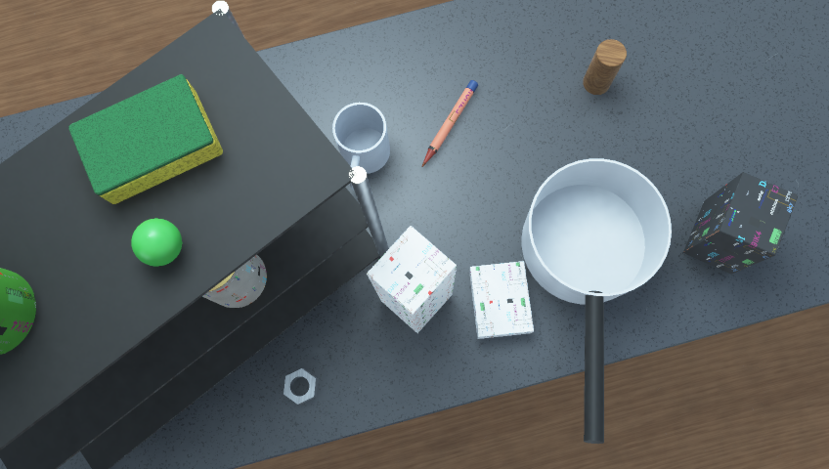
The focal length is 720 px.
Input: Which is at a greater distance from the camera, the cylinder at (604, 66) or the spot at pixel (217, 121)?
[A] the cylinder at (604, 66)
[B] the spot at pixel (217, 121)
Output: [A]
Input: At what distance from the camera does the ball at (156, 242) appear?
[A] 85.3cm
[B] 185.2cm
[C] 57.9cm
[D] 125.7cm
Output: [C]
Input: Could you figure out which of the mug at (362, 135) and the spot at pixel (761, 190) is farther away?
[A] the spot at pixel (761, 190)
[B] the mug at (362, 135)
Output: [B]
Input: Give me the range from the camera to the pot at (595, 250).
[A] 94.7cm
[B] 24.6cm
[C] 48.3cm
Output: [A]
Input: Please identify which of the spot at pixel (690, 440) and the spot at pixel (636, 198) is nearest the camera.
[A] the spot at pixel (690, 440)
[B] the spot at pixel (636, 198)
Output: [B]
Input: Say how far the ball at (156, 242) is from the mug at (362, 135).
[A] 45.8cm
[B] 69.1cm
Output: [A]
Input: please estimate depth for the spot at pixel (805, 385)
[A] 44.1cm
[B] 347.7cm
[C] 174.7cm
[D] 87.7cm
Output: [C]
